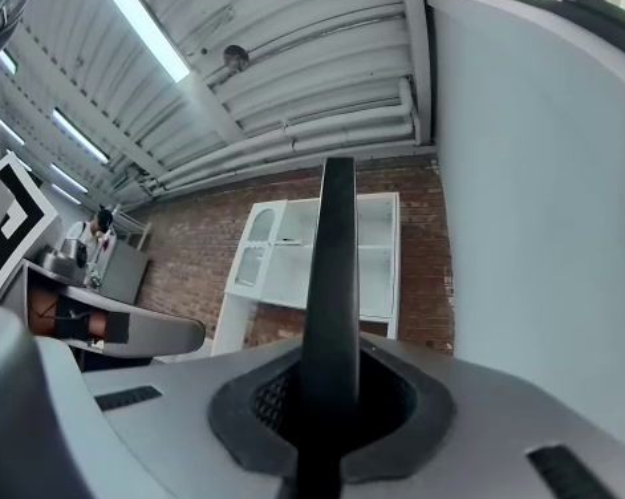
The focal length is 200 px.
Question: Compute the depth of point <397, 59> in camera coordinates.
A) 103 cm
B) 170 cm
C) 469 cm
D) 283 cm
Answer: A

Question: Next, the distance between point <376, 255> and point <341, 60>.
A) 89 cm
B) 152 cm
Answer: B

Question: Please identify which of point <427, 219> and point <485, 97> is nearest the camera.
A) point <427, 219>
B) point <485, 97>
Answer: B

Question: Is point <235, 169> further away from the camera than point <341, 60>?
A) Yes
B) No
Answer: A

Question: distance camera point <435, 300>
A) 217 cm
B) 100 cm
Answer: B

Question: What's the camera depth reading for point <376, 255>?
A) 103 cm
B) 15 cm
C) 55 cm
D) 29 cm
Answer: A

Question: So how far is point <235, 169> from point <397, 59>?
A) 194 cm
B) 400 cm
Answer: A

